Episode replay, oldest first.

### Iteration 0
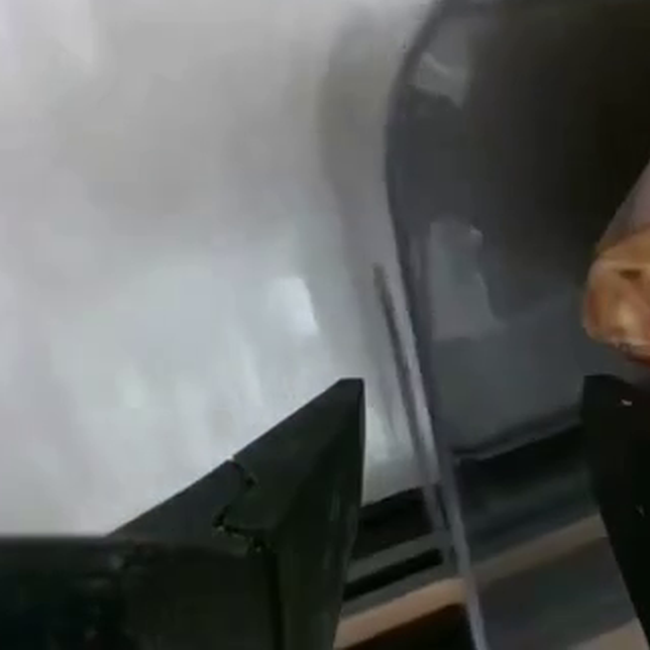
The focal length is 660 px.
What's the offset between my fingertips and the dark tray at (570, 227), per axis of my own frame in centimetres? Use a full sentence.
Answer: My fingers reach the dark tray at (570, 227) once I move 3.2 cm to the right, 1.1 cm up and 7.3 cm forward.

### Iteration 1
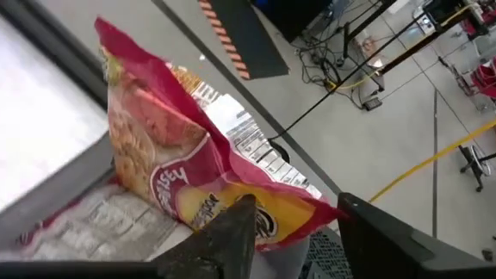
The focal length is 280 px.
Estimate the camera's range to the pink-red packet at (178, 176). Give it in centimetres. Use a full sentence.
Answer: Relative to the camera, the pink-red packet at (178, 176) sits at a depth of 13.5 cm.
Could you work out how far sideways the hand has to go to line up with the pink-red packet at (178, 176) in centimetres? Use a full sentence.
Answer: With respect to the gripper tips, the lateral displacement of the pink-red packet at (178, 176) is 5.4 cm to the left.

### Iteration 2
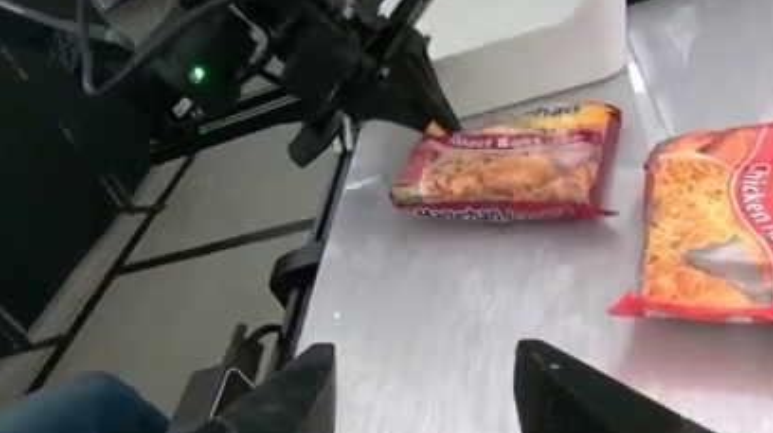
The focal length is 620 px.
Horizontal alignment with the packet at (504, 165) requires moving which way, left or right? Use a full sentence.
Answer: Relative to the end effector, the packet at (504, 165) falls on the right.
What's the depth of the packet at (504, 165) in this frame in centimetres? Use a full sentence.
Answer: The camera sees the packet at (504, 165) at a depth of 36.5 cm.
